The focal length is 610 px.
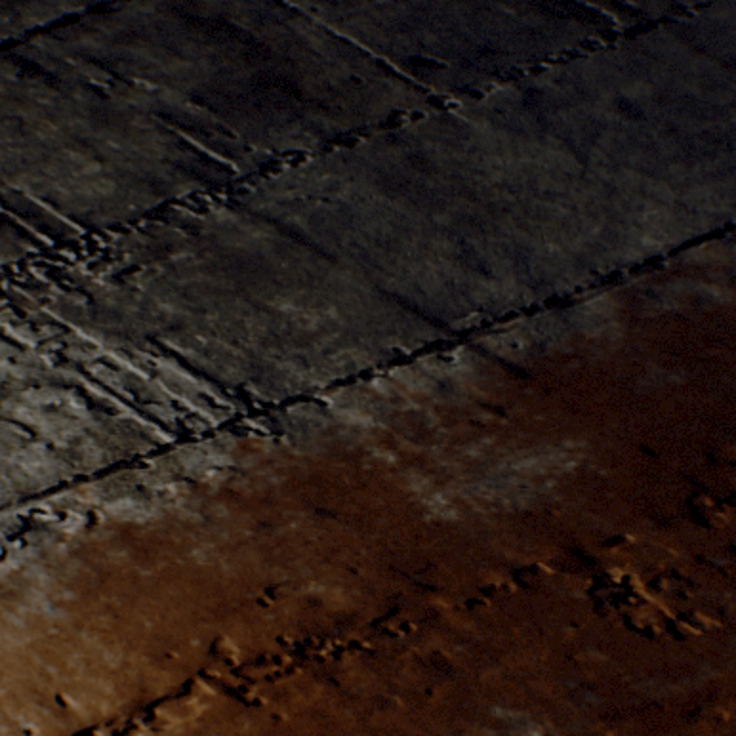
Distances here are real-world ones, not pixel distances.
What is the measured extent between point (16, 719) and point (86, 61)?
30.8 inches

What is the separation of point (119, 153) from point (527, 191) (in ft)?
1.63

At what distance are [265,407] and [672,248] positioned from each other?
0.50 m

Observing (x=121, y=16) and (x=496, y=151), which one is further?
(x=121, y=16)

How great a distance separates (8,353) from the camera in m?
0.76

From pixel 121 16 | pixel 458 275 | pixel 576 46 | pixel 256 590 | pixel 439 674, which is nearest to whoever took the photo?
pixel 439 674

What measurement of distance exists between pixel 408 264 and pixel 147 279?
31 centimetres

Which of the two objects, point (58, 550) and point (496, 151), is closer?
point (58, 550)

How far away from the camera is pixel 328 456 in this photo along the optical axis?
0.68 metres

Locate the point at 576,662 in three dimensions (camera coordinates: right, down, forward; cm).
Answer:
(22, 31, 60)

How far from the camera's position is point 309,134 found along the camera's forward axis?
788 millimetres

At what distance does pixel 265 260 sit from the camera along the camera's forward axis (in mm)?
753

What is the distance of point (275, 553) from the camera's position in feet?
2.17

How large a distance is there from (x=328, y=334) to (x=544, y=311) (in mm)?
248

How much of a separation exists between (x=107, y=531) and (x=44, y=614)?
11 centimetres

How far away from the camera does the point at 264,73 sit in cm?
81

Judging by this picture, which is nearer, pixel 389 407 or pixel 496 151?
pixel 389 407

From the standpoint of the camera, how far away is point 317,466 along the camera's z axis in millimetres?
683

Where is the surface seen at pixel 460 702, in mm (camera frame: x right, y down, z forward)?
(99, 356, 599)

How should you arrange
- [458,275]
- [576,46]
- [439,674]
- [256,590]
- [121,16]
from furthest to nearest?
1. [121,16]
2. [576,46]
3. [458,275]
4. [256,590]
5. [439,674]

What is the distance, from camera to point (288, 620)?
0.64m

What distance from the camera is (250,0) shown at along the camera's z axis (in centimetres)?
83

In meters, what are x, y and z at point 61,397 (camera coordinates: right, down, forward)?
(-0.36, 0.04, 0.74)
